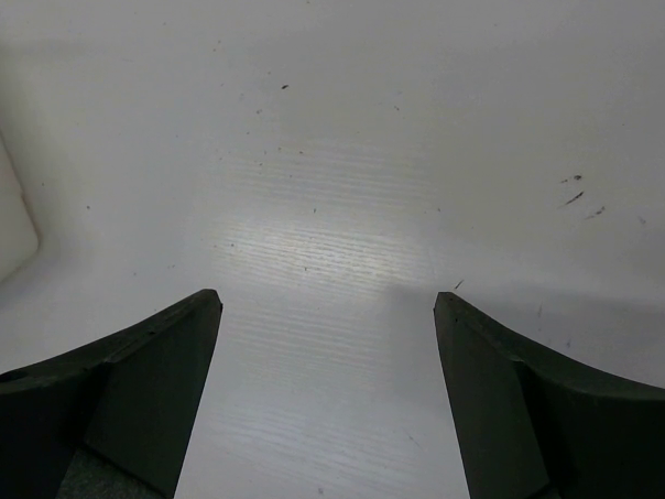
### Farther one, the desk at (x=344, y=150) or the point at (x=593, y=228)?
the desk at (x=344, y=150)

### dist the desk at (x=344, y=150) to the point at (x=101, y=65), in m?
0.231 m

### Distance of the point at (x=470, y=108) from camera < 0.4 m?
yes

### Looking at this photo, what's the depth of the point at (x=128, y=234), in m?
0.342 m

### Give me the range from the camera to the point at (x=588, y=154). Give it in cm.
23.6 cm

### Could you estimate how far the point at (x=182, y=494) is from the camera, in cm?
31.5 cm

